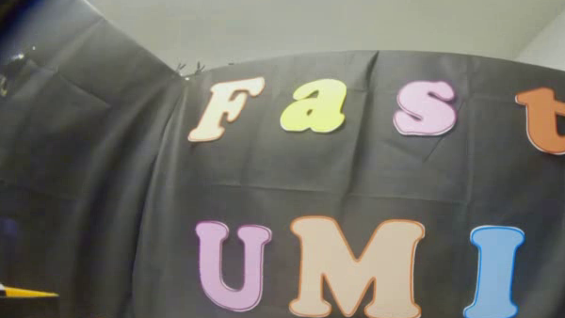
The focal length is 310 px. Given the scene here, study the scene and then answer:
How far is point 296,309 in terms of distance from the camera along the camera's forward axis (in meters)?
0.73

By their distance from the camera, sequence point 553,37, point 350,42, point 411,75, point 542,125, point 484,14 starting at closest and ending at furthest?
point 542,125, point 411,75, point 553,37, point 484,14, point 350,42

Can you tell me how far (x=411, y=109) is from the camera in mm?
823

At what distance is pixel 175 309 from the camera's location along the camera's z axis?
88.3 cm

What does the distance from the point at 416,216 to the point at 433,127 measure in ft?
0.99

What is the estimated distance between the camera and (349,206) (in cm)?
77.6

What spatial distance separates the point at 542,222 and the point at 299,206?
2.266 ft

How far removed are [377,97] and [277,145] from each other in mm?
344

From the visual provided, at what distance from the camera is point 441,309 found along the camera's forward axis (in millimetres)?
586

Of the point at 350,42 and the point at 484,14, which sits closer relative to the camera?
the point at 484,14

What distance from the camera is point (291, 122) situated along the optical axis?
3.159 ft

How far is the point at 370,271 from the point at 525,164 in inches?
22.18

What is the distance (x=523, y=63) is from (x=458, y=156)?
1.687 ft

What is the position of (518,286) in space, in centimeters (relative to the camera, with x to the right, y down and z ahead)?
(59.1, 36.2, 52.8)

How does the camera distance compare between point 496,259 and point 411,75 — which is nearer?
point 496,259

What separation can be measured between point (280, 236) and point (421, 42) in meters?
1.85

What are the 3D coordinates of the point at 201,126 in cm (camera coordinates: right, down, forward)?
(-31.5, -14.8, 111.6)

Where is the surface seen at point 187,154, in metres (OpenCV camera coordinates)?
(-0.354, -0.035, 1.085)

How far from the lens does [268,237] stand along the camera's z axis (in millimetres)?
836

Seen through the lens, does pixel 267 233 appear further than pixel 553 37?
No

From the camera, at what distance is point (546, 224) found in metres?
0.56

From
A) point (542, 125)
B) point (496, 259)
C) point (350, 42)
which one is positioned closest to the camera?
point (496, 259)

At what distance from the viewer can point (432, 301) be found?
0.60 metres
